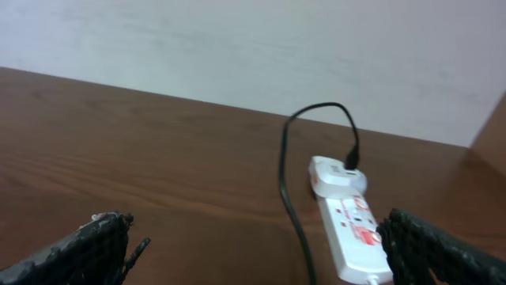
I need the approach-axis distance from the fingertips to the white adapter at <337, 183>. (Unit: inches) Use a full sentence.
Ignoring sideways offset, the white adapter at <337, 183> is ahead of the fingertips along the gripper's axis by 8.3in.
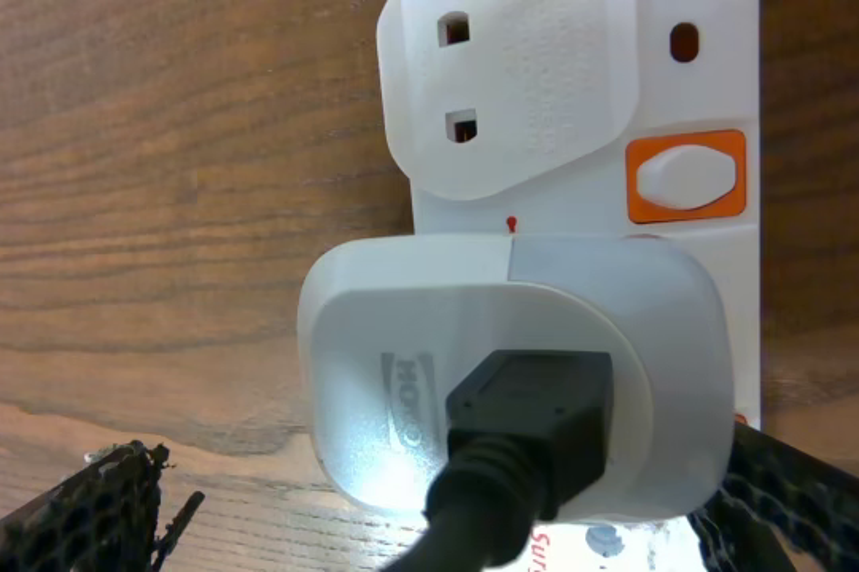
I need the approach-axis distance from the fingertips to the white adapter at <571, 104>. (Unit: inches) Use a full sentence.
Ignoring sideways offset, the white adapter at <571, 104> is ahead of the fingertips along the gripper's axis by 1.0in.
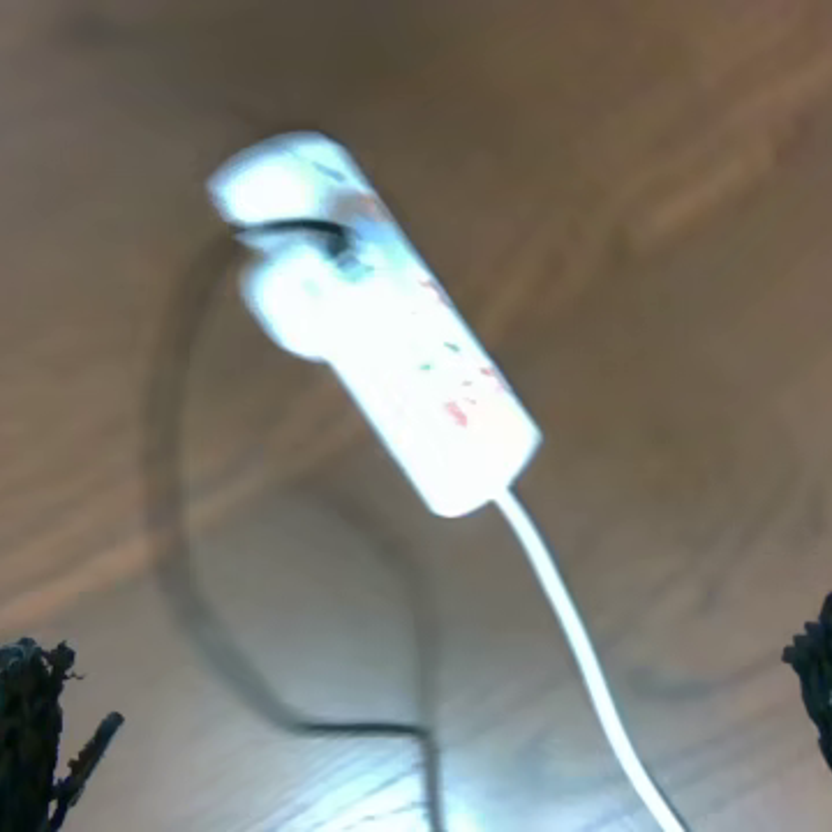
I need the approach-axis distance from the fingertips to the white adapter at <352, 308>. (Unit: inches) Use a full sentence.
Ignoring sideways offset, the white adapter at <352, 308> is ahead of the fingertips along the gripper's axis by 10.4in.
